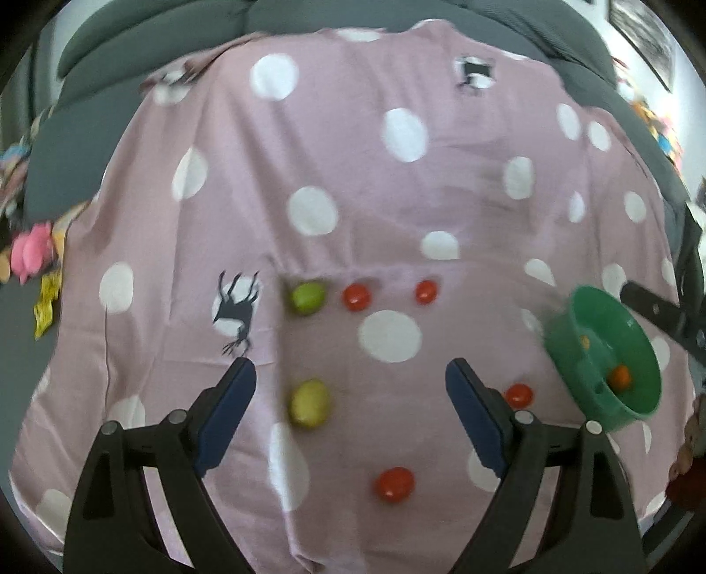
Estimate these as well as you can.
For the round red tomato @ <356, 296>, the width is 32 millimeters.
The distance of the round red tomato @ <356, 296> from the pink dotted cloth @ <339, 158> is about 180 millimeters.
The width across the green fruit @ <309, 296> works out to 39 millimeters.
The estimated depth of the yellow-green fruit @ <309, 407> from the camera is 195 millimeters.
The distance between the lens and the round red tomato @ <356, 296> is 300 millimeters.
